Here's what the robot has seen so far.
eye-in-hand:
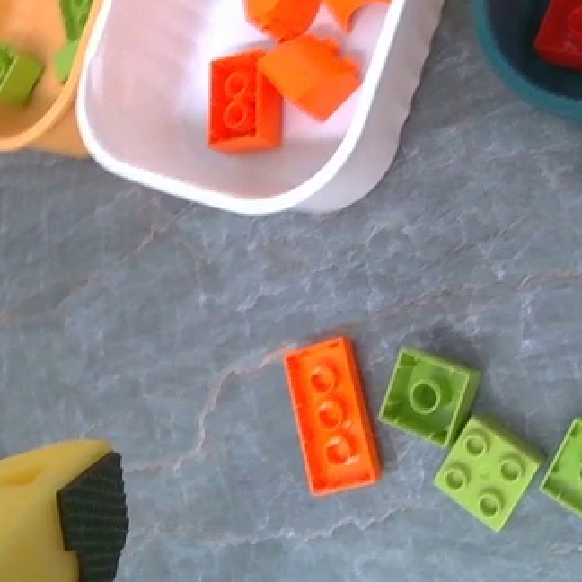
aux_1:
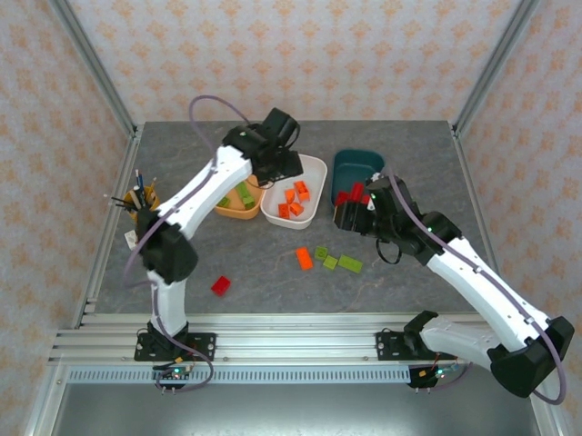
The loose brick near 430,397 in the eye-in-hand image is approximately 0.034 m in width.
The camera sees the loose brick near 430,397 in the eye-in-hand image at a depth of 0.295 m.
